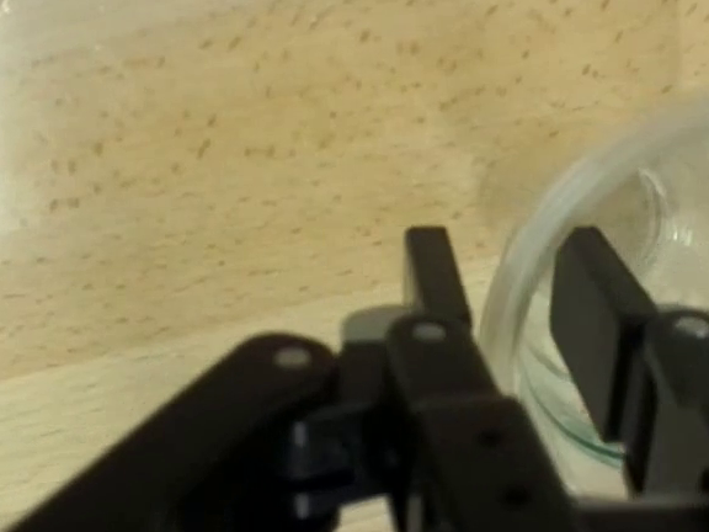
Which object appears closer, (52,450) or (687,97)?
(687,97)

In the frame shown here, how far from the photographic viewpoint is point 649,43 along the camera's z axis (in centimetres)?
24.6

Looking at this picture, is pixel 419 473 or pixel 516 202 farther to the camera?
pixel 516 202

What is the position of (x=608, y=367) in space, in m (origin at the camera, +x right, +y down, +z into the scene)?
(0.042, 0.017, 0.148)

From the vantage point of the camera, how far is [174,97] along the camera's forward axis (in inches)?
9.76

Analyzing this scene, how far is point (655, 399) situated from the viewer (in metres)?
0.129

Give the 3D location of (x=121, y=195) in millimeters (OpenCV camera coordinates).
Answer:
(-66, -20, 255)

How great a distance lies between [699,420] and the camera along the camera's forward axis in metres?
0.109

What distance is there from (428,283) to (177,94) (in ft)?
0.429

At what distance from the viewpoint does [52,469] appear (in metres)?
0.278

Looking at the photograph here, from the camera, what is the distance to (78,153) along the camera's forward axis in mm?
252

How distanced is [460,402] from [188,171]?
0.168m

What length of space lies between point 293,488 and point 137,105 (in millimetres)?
158

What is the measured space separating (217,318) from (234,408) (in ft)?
0.527

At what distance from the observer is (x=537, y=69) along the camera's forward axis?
247 mm

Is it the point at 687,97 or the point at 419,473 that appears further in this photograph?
the point at 687,97

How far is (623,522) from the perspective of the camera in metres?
0.092

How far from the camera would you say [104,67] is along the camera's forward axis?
0.245m

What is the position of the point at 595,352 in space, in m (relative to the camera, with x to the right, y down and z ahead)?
(0.042, 0.015, 0.157)

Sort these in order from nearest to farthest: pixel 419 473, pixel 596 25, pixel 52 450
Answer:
pixel 419 473, pixel 596 25, pixel 52 450

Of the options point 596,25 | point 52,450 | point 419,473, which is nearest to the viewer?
point 419,473

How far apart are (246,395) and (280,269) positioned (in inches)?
6.02

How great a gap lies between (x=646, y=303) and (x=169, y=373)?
0.167 meters
